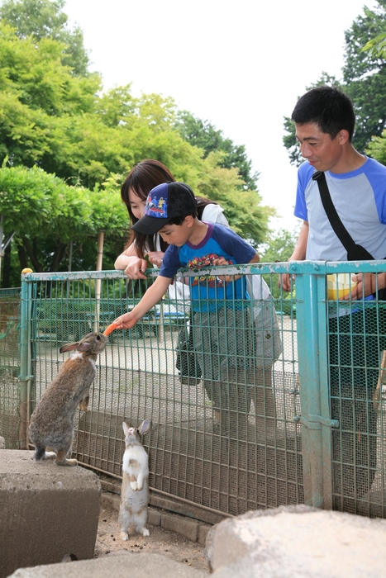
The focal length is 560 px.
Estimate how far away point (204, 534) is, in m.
3.855
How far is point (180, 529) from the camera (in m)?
4.004
